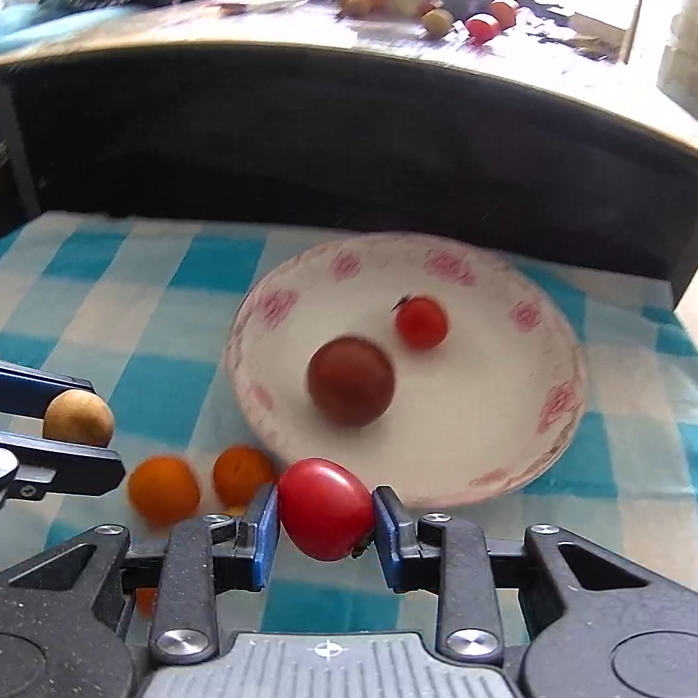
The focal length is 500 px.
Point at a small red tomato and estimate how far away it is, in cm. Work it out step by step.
Location: (419, 315)
Edge pixels: (420, 296), (423, 350)
Apparent size = √((423 - 420)² + (350 - 296)²) = 54 px
Real size ≈ 2.9 cm
Depth = focal length × real size / apparent size = 500 × 2.9 / 54 = 26.9 cm
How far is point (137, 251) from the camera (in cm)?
34.1
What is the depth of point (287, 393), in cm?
25.0
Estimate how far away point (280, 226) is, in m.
0.355
